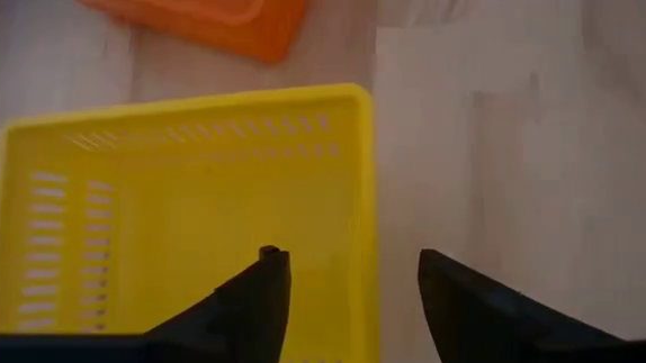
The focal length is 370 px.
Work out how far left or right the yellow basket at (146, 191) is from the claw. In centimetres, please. left: 10.5 centimetres
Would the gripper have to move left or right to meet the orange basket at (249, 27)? left
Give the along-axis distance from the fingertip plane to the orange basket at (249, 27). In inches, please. 2.6 inches
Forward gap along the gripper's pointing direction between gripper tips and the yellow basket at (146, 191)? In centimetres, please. 8.3 centimetres
